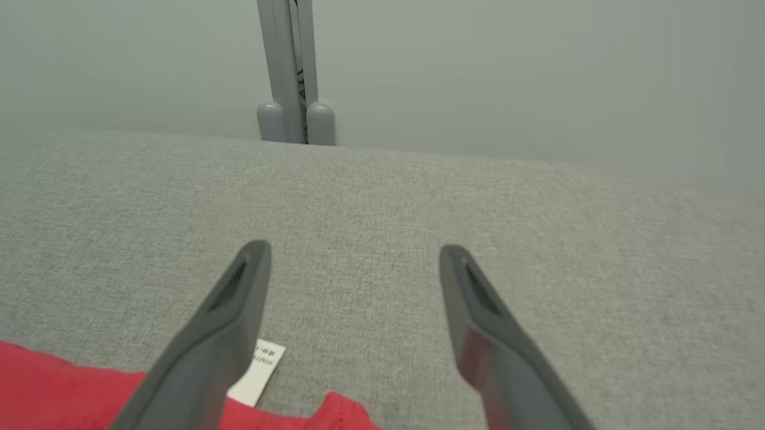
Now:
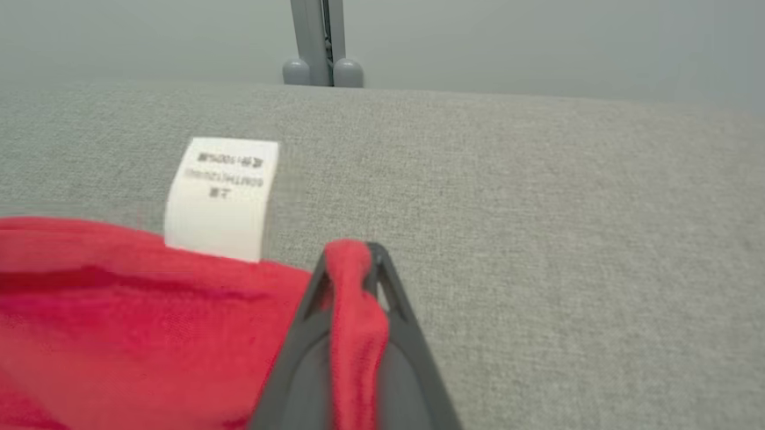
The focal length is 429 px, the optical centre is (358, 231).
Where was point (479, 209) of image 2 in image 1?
[426, 283]
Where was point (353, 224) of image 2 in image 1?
[309, 299]
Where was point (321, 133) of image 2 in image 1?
[284, 201]
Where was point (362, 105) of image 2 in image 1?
[326, 170]
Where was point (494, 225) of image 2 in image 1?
[438, 300]
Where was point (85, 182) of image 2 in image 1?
[56, 251]
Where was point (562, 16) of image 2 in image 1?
[522, 68]
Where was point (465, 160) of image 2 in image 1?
[418, 231]
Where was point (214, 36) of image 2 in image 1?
[190, 76]
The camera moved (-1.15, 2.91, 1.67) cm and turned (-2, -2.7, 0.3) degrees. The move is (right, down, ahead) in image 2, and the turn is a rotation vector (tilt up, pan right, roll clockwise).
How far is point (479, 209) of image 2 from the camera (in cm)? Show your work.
Same point in image 1: (426, 283)
Lens distortion: small
With the camera's turn undone = (426, 283) rotated by (2, 2.7, -0.3) degrees = (447, 268)
Disparity in y = 268 − 209 = 59 px
Pixels from centre = 268 − 231 = 37 px
Depth = (focal length × move down − pixels from centre × move ahead) ÷ disparity = (429 × 2.91 − 37 × 1.67) ÷ 59 = (1248.39 − 61.79) ÷ 59 = 1186.6 ÷ 59 = 20.1 cm
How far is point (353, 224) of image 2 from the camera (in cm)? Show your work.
Same point in image 1: (309, 299)
Lens distortion: small
With the camera's turn undone = (309, 299) rotated by (2, 2.7, -0.3) degrees = (330, 284)
Disparity in y = 284 − 224 = 60 px
Pixels from centre = 284 − 231 = 53 px
Depth = (focal length × move down − pixels from centre × move ahead) ÷ disparity = (429 × 2.91 − 53 × 1.67) ÷ 60 = (1248.39 − 88.51) ÷ 60 = 1159.88 ÷ 60 = 19.3 cm
